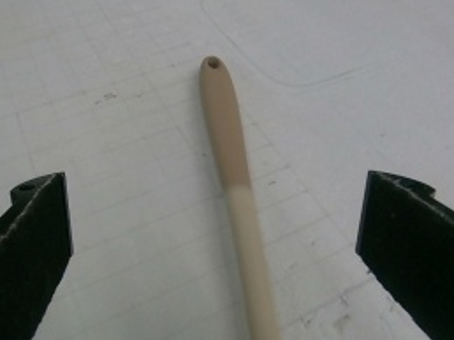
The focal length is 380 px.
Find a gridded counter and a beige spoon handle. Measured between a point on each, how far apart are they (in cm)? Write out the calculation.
Gridded counter: at (65, 101), depth ≈ 26.8 cm
Beige spoon handle: at (236, 198), depth ≈ 21.2 cm
Offset in the image plane ≈ 12.8 cm
Depth offset = 26.8 - 21.2 = 5.6 cm
Total distance = √(offset in the image plane² + depth offset²) = √(12.8² + 5.6²) = 14.0 cm
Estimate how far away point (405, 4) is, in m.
0.342
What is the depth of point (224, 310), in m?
0.184
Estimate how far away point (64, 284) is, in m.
0.192
